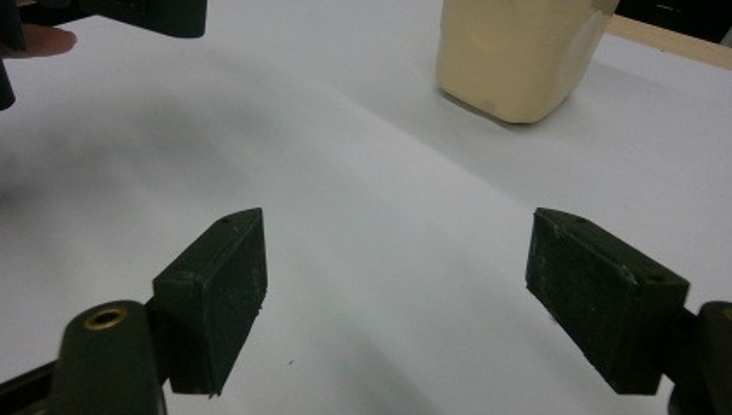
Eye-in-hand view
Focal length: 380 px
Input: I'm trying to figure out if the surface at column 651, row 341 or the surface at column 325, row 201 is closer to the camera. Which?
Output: the surface at column 651, row 341
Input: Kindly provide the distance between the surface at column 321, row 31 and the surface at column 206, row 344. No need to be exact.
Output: 33 cm
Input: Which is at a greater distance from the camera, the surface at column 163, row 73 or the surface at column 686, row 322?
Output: the surface at column 163, row 73
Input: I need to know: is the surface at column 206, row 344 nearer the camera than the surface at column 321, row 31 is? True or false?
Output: true
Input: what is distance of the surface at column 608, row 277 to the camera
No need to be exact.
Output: 7 cm
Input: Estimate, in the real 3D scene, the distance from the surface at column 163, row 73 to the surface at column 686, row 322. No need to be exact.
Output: 34 cm
